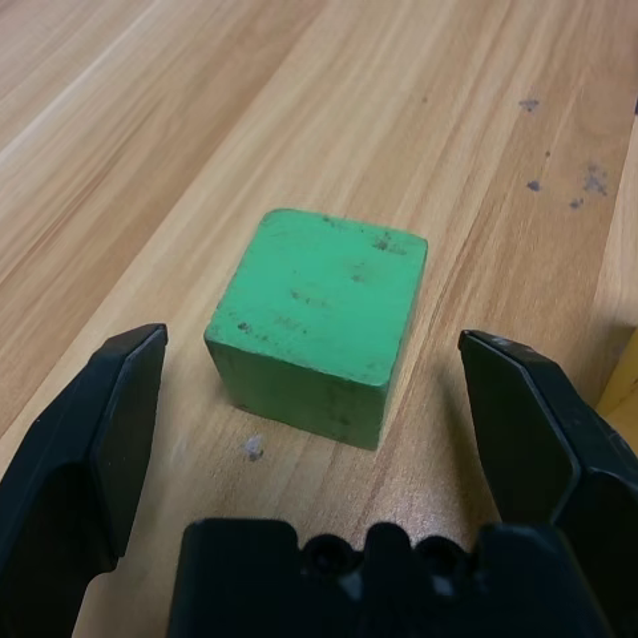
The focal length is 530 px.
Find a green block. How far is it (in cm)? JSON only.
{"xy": [310, 322], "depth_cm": 10.7}
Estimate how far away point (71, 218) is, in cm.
19.1
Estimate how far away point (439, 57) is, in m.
0.217
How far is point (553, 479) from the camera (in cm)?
8.2
